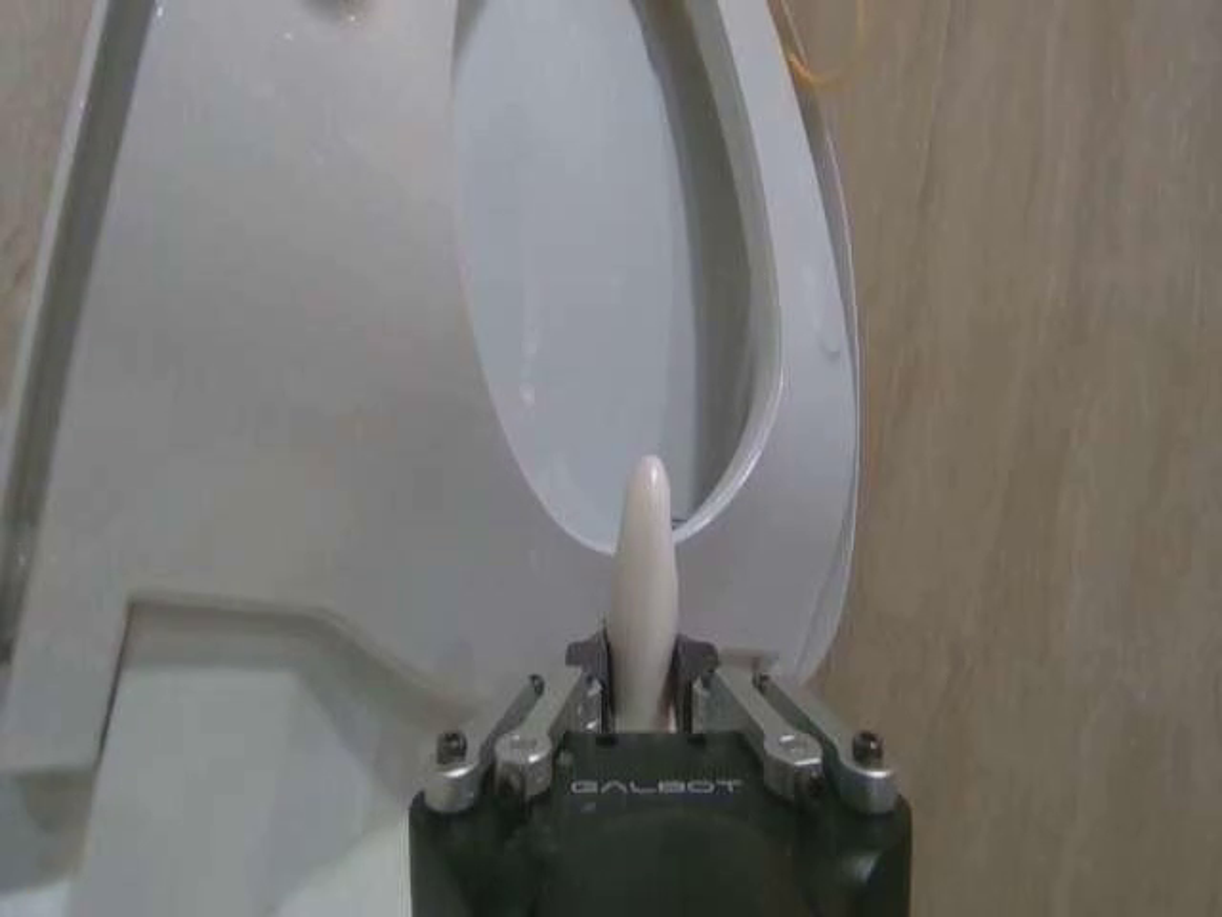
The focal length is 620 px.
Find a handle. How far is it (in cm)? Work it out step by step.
Location: (644, 545)
Endpoints: (611, 593), (678, 593)
Span in pixels = 678 - 611 = 67 px
Physical span ≈ 2.1 cm
Distance from the camera = focal length * physical span / span in pixels = 620 * 2.1 / 67 = 19.4 cm
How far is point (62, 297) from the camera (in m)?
0.160
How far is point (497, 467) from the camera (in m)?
0.242
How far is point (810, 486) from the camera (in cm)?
36.8
